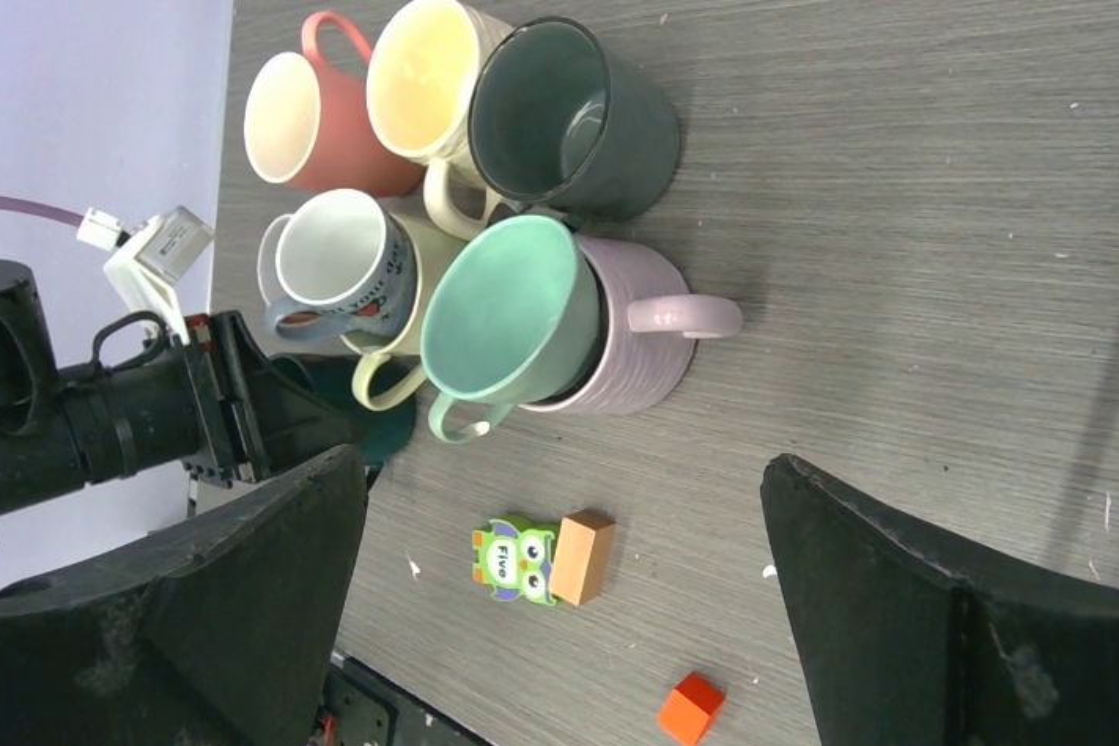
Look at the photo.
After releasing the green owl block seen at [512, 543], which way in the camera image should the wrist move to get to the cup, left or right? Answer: left
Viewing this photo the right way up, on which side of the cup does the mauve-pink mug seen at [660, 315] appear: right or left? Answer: right
